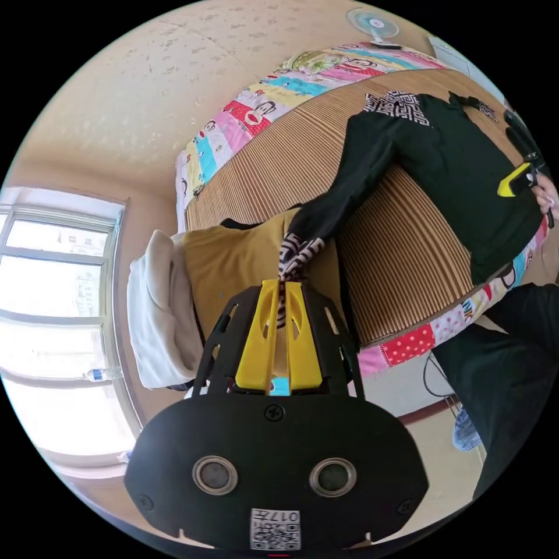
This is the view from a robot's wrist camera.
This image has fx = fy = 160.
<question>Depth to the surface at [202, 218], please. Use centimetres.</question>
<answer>About 65.3 centimetres from the camera.</answer>
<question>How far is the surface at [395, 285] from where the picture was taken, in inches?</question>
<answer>It's about 11.5 inches away.</answer>
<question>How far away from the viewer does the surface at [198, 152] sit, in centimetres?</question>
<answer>Looks like 76.8 centimetres.</answer>
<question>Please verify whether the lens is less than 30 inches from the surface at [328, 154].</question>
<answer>yes</answer>
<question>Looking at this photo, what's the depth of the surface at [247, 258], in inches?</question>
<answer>I'd say 11.6 inches.</answer>
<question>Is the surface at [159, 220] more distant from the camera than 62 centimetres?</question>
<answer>yes</answer>
